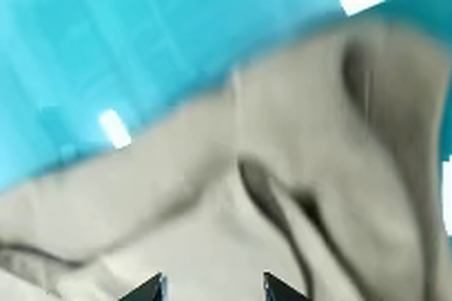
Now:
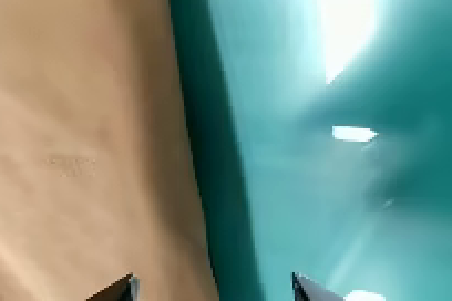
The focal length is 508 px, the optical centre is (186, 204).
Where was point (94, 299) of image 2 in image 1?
on the gripper
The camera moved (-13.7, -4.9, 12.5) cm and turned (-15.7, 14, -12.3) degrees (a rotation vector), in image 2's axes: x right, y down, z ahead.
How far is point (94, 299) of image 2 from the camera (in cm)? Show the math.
Same point in image 1: it moves with the camera, so can't triangulate
Depth by eye: about 16.8 cm
